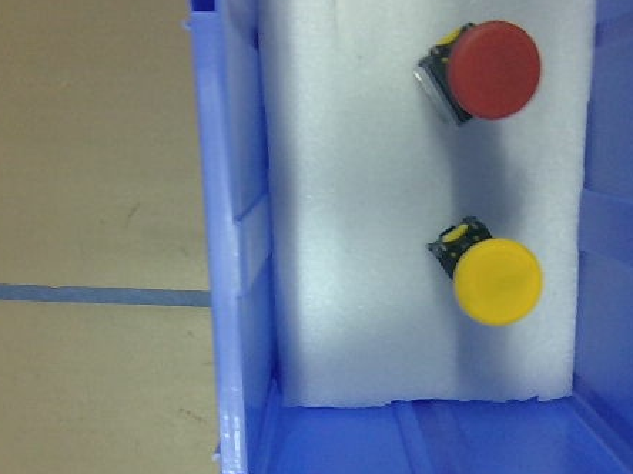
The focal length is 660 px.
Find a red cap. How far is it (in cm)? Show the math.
Location: (495, 59)
Edges: (493, 22), (493, 118)
Apparent span = 118 - 22 = 96 px
Actual span ≈ 3.8 cm
Depth = focal length * actual span / apparent span = 660 * 3.8 / 96 = 26.1 cm
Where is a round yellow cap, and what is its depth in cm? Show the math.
Location: (498, 282)
Edges: (454, 281), (541, 281)
Apparent span = 541 - 454 = 87 px
Actual span ≈ 3.7 cm
Depth = focal length * actual span / apparent span = 660 * 3.7 / 87 = 28.1 cm
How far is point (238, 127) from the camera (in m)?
0.28
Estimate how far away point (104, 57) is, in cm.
36.5
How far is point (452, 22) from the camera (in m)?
0.34
